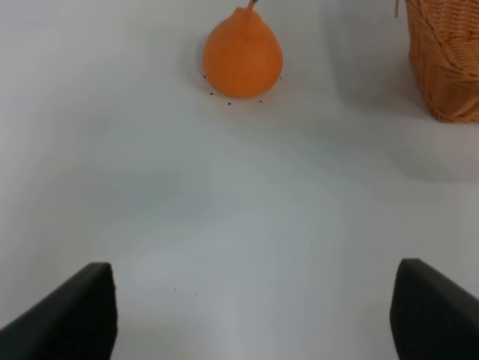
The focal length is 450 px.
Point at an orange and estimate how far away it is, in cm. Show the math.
Position in the image: (243, 55)
Endpoints: (221, 21), (260, 93)
Size in pixels = √((260 − 221)² + (93 − 21)²) = 82 px
True size ≈ 8.1 cm
Depth = focal length × true size ÷ size in pixels = 450 × 8.1 ÷ 82 = 44.5 cm
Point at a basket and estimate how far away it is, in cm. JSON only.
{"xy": [445, 56], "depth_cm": 39.5}
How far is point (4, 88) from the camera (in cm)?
48.3
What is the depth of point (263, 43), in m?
0.442
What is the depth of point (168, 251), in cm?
39.2
